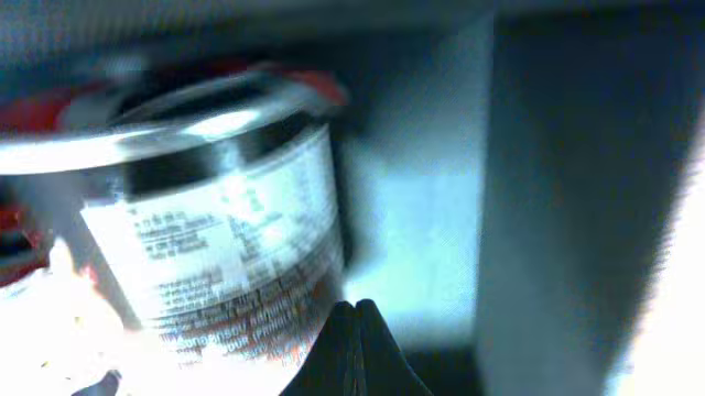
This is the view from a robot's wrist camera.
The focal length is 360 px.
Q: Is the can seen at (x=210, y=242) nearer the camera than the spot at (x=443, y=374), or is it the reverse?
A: The can seen at (x=210, y=242), it seems.
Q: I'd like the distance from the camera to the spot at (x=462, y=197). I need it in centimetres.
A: Its depth is about 14.0 cm.
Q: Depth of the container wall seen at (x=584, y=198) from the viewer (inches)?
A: The depth is 5.2 in.
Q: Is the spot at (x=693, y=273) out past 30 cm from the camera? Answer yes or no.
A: no
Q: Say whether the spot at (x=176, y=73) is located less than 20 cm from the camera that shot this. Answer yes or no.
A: yes
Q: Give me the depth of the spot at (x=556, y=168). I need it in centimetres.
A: 13.1 cm.
